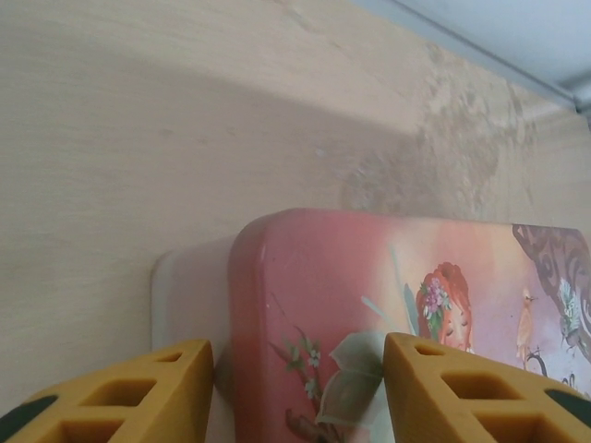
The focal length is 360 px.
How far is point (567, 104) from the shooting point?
1.927 feet

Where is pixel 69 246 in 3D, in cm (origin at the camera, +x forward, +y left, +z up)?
(12.8, 8.0, -1.0)

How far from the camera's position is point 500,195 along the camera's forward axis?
0.361 m

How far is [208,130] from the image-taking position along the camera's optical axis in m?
0.170

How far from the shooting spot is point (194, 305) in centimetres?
10.6

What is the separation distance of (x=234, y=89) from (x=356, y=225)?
0.394 feet

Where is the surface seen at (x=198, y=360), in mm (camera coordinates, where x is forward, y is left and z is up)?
(80, 21, -32)

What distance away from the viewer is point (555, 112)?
53.0cm

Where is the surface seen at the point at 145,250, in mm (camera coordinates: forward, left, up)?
(144, 59, -13)

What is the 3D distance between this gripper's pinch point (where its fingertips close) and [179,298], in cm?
4.5

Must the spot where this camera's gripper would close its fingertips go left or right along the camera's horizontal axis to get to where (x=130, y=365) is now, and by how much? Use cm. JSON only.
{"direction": "left", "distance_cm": 3.5}

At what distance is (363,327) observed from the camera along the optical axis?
0.090 m

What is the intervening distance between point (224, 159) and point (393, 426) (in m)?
0.130

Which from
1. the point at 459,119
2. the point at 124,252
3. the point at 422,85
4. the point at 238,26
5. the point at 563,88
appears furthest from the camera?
the point at 563,88

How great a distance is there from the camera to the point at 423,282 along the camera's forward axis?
0.109m

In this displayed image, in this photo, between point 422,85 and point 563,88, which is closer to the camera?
point 422,85

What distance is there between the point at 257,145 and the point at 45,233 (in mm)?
101

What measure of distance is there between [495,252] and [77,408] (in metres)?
0.146

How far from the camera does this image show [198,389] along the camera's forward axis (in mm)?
81

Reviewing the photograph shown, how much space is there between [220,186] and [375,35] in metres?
0.187

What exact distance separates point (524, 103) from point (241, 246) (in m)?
0.501

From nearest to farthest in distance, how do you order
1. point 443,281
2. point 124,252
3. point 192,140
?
1. point 443,281
2. point 124,252
3. point 192,140

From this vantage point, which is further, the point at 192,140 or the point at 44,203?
the point at 192,140

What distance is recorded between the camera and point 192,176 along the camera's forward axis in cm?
16.1

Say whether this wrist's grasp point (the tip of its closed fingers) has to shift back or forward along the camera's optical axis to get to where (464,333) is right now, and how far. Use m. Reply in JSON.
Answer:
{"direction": "forward", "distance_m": 0.025}

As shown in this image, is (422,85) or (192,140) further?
(422,85)

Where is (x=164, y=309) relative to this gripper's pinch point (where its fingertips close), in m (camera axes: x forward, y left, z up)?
(0.034, 0.046, 0.002)
